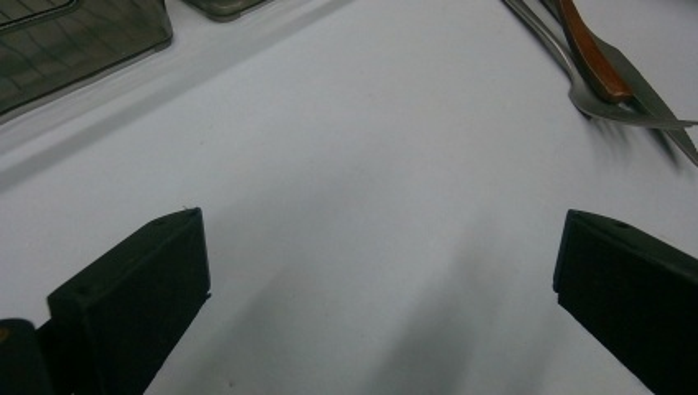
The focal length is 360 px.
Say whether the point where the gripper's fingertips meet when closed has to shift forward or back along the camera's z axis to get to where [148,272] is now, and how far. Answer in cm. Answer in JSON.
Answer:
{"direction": "back", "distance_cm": 4.7}

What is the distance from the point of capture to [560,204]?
0.15 m

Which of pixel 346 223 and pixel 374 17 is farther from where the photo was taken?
pixel 374 17

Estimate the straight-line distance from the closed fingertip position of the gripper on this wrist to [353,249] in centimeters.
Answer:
2.2

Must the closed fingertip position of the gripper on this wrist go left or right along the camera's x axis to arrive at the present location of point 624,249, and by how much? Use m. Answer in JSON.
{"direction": "right", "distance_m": 0.044}

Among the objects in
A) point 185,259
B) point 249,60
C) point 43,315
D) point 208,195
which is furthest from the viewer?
point 249,60

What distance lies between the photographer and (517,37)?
224mm

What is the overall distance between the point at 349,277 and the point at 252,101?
9.4 centimetres

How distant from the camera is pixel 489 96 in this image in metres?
0.19

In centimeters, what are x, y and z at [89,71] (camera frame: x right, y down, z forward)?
(-11.4, -5.6, 15.6)

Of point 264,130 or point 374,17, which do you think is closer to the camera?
point 264,130

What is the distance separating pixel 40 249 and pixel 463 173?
0.524 feet

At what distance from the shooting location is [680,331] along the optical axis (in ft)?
0.20

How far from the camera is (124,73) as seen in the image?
0.541 ft

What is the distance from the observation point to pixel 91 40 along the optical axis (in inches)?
5.87

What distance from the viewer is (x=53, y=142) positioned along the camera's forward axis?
0.458 ft

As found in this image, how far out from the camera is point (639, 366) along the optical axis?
67 millimetres

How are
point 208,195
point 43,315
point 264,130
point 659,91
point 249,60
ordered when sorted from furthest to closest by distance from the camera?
1. point 659,91
2. point 249,60
3. point 264,130
4. point 208,195
5. point 43,315

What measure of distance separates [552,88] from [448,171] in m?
0.10

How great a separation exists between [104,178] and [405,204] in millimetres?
116

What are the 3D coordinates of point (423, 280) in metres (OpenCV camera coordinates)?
(0.027, 0.030, 0.128)

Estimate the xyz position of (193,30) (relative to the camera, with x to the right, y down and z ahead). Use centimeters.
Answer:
(-8.2, -8.8, 18.8)

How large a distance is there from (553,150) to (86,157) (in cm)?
20.4

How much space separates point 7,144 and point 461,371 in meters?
0.18

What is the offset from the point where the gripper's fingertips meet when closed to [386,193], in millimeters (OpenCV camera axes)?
(5, -9, 33)

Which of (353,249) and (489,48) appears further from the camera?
(489,48)

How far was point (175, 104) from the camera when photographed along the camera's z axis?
158mm
